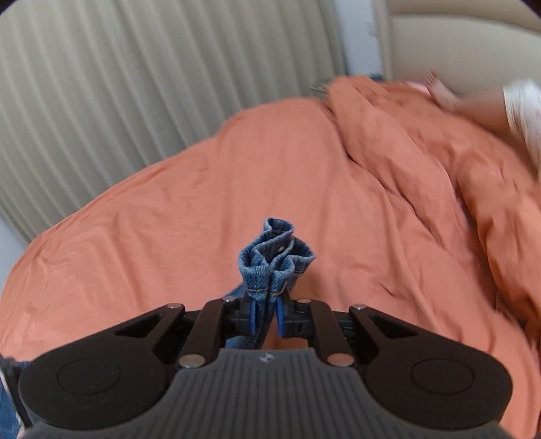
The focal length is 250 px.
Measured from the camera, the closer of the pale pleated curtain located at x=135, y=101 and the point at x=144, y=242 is the point at x=144, y=242.
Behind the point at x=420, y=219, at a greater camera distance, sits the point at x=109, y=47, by 54.1 cm.
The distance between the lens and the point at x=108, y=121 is 108.9 cm.
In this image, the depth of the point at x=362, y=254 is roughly 33.1 cm.
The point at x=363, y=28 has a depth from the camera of 112.5 cm.
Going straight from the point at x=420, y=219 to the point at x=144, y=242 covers 50.4 cm.
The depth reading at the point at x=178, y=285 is 37.7 cm.
